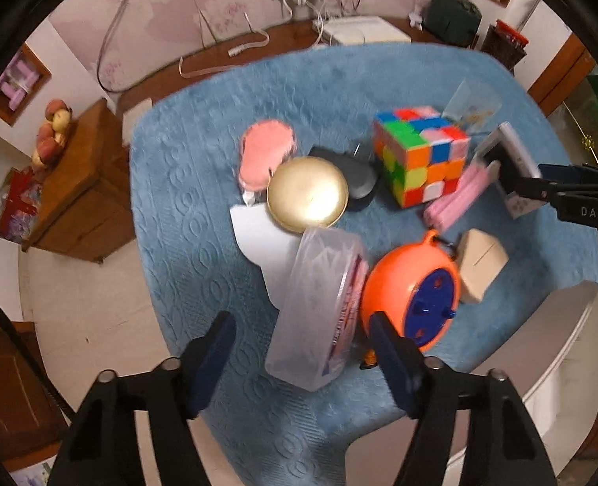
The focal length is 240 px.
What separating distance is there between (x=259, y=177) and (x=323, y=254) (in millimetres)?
90

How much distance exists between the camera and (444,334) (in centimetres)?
16.2

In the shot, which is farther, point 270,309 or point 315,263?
point 270,309

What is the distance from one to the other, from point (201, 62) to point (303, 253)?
92.3cm

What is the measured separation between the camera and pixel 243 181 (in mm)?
180

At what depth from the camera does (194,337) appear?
0.554 feet

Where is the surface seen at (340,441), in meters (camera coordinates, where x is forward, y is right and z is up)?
(0.146, 0.033, -0.161)

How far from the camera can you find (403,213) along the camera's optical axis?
7.30 inches

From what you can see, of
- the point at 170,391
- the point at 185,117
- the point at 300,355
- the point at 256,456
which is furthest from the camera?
the point at 185,117

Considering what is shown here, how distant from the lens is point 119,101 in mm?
651

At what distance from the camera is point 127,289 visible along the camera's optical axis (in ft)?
2.755

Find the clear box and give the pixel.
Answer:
(315, 305)

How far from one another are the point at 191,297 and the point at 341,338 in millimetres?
122

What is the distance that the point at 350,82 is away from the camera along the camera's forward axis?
220 millimetres

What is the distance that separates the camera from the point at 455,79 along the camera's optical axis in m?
0.227

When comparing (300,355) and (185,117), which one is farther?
(185,117)

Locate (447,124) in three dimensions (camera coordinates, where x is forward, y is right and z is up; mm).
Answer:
(138, 109, 89)

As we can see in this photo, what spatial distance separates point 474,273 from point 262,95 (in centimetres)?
25.8
